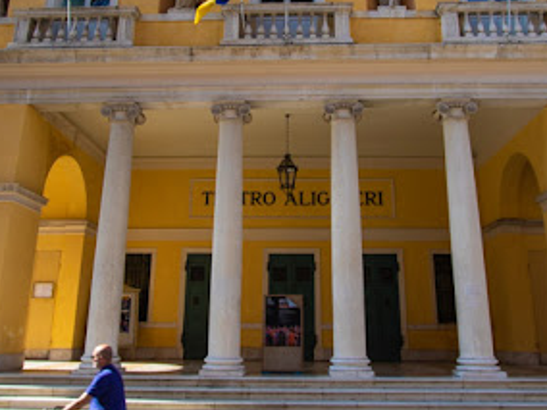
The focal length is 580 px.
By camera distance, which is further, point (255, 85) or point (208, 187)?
point (208, 187)

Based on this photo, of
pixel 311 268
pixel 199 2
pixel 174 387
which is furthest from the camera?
pixel 311 268

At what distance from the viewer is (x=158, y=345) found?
52.4ft

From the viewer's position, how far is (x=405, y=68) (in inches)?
454

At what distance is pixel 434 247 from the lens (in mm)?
15981

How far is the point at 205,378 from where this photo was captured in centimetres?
1049

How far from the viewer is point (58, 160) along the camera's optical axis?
14361mm

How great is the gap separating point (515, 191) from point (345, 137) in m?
5.63

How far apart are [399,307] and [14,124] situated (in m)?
10.4

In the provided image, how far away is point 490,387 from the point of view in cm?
1015

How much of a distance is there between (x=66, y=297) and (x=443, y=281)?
388 inches

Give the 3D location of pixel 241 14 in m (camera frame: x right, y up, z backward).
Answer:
(-0.67, 4.05, -11.89)

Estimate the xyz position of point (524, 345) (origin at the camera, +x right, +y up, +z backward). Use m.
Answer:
(5.92, -3.25, -14.10)

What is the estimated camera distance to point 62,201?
1558 centimetres

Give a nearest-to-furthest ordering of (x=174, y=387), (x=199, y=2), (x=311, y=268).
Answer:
(x=174, y=387)
(x=199, y=2)
(x=311, y=268)

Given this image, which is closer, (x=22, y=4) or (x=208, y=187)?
(x=22, y=4)

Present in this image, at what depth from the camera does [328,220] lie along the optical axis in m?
16.1

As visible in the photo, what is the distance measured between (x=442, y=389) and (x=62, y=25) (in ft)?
34.0

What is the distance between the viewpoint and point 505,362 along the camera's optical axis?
14436mm

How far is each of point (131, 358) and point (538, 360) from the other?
9.97 m

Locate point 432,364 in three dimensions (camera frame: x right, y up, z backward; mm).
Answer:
(3835, -3782, -14511)

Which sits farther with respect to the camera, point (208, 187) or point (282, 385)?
point (208, 187)

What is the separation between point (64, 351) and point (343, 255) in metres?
8.11
